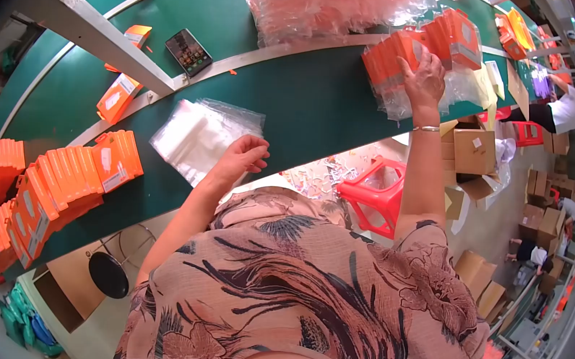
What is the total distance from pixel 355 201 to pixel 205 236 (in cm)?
125.7

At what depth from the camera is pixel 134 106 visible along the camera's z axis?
0.50 meters

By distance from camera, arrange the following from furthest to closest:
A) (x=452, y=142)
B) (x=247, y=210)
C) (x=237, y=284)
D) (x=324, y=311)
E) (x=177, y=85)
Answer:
(x=452, y=142) > (x=177, y=85) > (x=247, y=210) > (x=237, y=284) > (x=324, y=311)

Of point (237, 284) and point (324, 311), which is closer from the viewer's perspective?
point (324, 311)

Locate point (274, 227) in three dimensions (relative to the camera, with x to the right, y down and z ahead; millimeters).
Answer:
(-15, 57, 256)

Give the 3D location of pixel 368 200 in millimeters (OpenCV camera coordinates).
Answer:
(462, 119, 1208)

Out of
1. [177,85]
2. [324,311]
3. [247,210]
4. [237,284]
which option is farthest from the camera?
[177,85]

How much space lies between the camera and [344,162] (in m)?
1.53

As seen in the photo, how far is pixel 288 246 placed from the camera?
21.9cm

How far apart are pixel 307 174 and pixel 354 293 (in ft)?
4.29

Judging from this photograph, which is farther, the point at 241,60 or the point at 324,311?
the point at 241,60

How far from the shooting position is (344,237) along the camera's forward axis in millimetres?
229

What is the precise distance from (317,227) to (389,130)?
31.23 inches

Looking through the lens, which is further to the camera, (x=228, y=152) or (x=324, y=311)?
(x=228, y=152)

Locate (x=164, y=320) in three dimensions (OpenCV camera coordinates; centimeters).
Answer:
(-12.3, 13.6, 16.1)

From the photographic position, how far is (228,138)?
0.53 meters

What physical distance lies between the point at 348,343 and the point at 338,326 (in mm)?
16

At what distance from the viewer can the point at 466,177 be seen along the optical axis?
1.64 meters

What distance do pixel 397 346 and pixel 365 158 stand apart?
1.55 m

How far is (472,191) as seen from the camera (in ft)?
6.06

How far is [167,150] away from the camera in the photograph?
0.50m

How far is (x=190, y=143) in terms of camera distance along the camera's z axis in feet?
1.71

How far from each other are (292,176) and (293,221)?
120.2 cm
